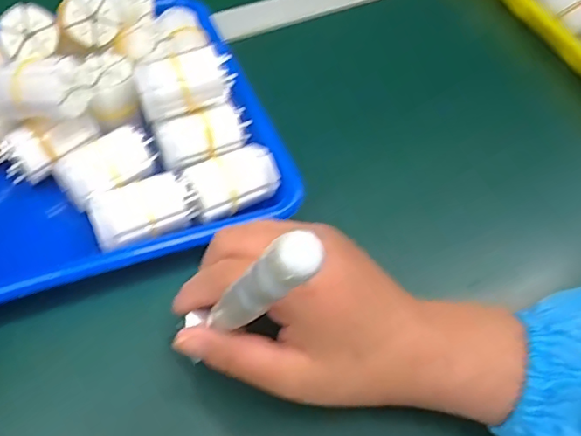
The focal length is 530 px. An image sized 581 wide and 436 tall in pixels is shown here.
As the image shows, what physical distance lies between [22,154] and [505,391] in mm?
312

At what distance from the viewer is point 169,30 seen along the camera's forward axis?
0.41 metres

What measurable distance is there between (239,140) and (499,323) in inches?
7.77

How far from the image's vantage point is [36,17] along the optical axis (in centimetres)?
33.0

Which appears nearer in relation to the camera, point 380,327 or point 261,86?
point 380,327

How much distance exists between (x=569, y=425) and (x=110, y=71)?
0.33m

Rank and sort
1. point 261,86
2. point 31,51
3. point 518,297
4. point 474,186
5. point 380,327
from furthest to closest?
1. point 518,297
2. point 474,186
3. point 261,86
4. point 31,51
5. point 380,327

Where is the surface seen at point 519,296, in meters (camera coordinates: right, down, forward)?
(0.536, 0.182, 1.343)

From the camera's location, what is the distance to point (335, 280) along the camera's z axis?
259 mm

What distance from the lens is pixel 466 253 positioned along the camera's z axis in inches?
52.48

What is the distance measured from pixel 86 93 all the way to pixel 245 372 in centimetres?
20.2

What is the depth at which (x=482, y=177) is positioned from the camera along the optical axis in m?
1.18

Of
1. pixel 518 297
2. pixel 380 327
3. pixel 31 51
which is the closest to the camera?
pixel 380 327

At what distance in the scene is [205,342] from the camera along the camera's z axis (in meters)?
0.25

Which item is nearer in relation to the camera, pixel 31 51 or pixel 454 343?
pixel 454 343

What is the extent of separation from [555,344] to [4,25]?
1.232 ft

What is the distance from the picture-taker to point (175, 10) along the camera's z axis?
1.381ft

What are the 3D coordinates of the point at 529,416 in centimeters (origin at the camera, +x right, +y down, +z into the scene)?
(11.2, 9.4, 27.3)

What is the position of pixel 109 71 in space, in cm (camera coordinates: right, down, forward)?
(-12.5, -10.1, 34.5)

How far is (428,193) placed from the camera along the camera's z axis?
129.0 cm

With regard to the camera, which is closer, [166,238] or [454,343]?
[454,343]

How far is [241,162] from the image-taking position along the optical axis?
1.140 feet

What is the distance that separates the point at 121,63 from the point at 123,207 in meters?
0.11
